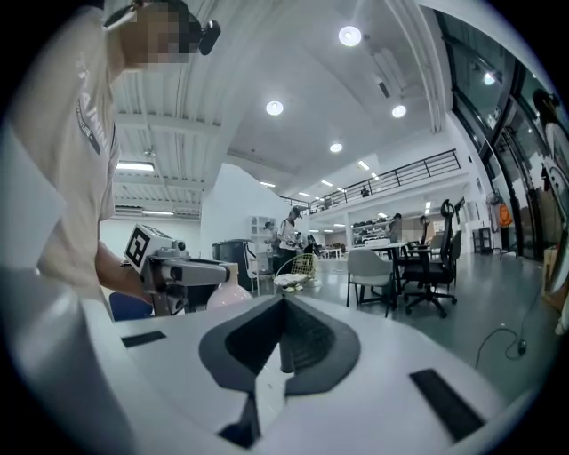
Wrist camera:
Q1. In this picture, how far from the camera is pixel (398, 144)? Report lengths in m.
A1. 4.29

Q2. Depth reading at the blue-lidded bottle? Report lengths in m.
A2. not in view

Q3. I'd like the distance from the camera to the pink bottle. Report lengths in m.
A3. 0.18

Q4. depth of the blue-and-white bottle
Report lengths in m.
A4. no blue-and-white bottle in this image

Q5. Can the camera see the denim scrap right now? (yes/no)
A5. no

